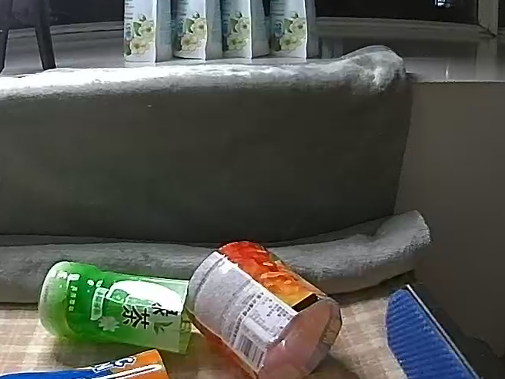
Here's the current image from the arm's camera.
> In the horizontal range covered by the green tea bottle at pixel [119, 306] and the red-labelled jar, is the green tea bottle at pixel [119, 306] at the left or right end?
left
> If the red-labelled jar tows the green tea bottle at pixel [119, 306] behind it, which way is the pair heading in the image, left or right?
right
